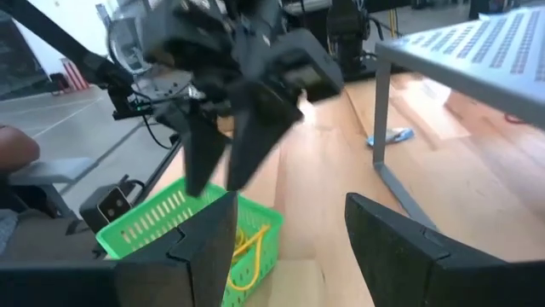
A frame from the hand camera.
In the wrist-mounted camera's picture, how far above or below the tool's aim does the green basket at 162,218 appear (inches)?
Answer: Down 4.6 inches.
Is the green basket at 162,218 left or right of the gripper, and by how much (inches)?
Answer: Left 5.1 inches.
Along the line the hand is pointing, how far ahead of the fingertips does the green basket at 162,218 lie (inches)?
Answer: 6.5 inches.
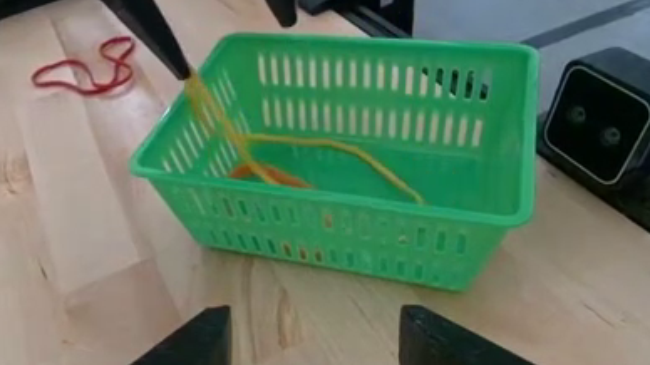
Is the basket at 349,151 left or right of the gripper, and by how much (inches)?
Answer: Right 1.2 inches.
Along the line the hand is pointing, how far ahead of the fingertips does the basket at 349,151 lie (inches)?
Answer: 7.5 inches.
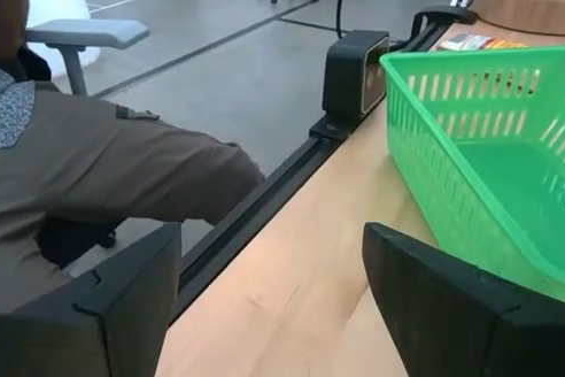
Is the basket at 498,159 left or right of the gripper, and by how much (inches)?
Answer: Right 5.6 inches.
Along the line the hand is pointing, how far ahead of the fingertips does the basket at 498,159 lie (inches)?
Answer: 4.5 inches.
